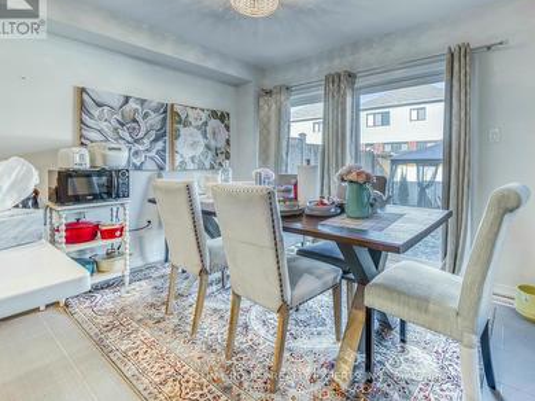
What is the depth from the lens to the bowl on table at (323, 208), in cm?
194.6
